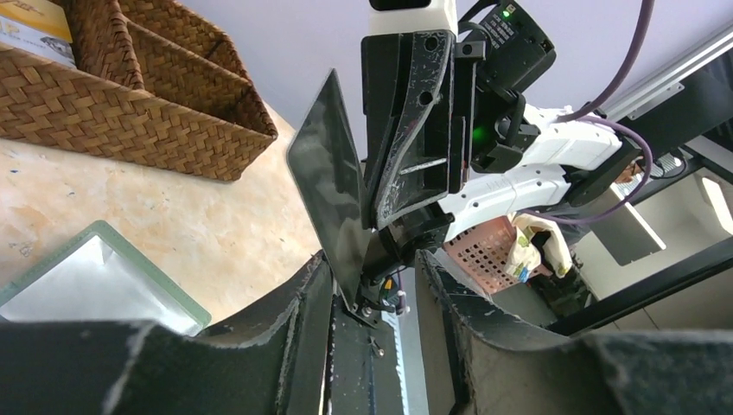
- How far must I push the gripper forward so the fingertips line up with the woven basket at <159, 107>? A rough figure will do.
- 17 centimetres.
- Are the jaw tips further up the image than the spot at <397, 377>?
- Yes.
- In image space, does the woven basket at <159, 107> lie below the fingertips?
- No.
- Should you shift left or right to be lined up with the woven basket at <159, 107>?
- Left.
